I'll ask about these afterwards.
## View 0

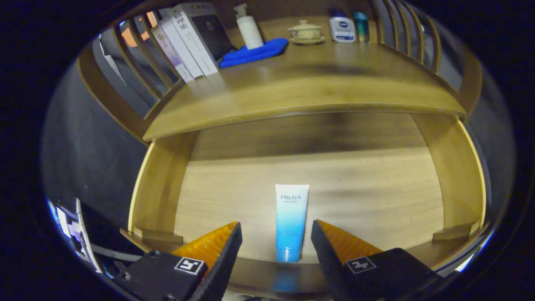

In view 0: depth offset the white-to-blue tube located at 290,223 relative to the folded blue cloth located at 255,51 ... -7 centimetres
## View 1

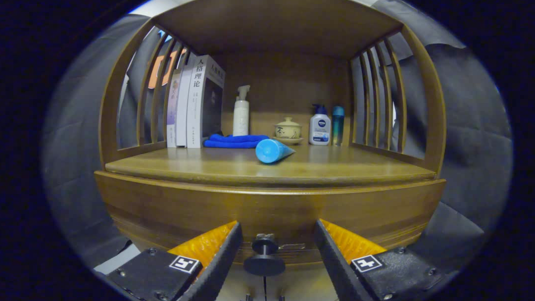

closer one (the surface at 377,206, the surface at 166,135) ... The surface at 377,206
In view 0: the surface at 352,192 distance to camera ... 20 centimetres
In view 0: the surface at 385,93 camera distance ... 13 centimetres
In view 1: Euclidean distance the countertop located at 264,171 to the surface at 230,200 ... 5 centimetres
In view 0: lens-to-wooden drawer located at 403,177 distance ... 18 centimetres
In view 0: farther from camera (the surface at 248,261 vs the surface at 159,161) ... The surface at 159,161
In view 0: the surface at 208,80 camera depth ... 26 centimetres
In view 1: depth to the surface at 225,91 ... 46 centimetres
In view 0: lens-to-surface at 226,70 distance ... 28 centimetres
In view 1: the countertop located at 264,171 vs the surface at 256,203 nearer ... The surface at 256,203
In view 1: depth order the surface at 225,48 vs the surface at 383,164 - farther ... The surface at 225,48
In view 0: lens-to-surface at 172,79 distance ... 29 centimetres
